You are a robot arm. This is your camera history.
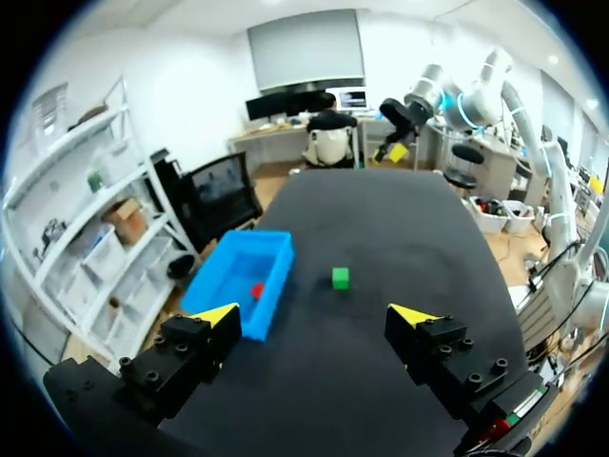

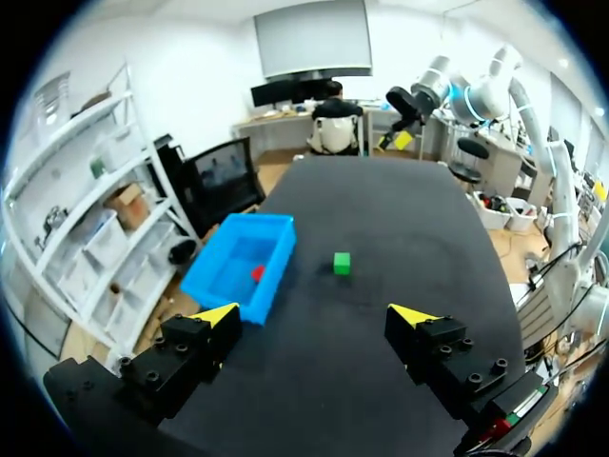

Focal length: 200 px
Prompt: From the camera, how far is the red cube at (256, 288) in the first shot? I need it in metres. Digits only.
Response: 0.37

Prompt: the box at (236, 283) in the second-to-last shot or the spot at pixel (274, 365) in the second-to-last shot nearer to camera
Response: spot at pixel (274, 365) in the second-to-last shot

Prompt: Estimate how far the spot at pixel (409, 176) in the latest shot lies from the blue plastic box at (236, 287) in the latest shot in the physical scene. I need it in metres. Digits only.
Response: 0.68

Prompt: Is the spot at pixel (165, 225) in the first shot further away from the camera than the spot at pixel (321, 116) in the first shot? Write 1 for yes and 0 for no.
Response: 0

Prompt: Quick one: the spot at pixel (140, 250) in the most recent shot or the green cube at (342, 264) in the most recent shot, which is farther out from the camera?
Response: spot at pixel (140, 250) in the most recent shot

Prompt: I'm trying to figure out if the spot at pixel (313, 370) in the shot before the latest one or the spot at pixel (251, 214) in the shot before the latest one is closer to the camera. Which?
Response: spot at pixel (313, 370) in the shot before the latest one

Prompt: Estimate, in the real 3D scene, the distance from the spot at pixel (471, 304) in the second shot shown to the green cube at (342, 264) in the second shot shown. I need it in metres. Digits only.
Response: 0.28

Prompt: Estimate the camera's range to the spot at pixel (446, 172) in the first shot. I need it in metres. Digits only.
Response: 1.35

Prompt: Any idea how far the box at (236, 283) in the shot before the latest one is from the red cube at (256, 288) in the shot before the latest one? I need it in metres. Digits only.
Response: 0.08

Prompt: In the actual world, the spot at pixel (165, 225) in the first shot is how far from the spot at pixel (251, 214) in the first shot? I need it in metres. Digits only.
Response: 0.77

